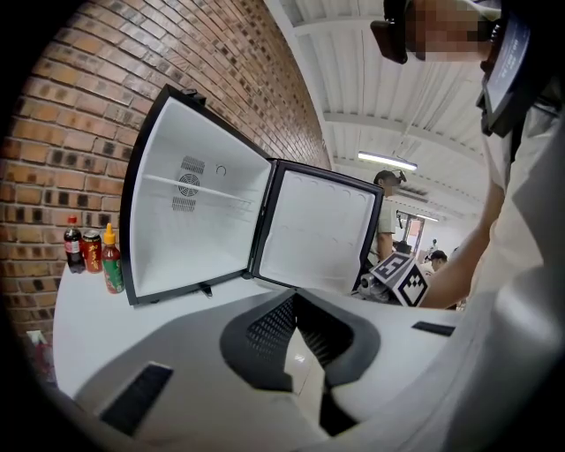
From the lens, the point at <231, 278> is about 17.9 in away.
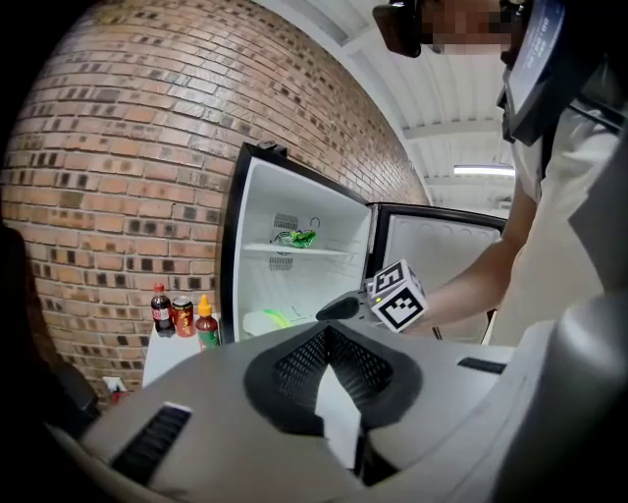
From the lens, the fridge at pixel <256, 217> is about 16.8 in away.
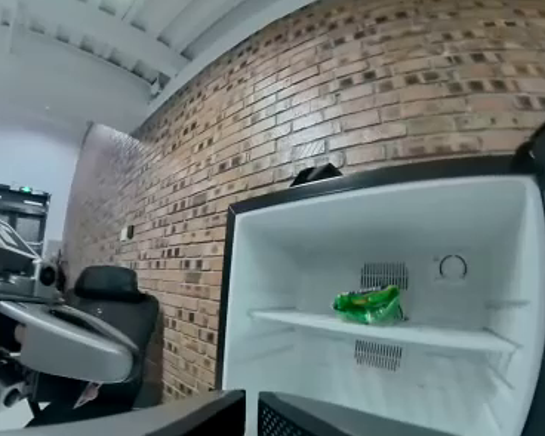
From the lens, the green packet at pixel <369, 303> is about 10.9 in away.
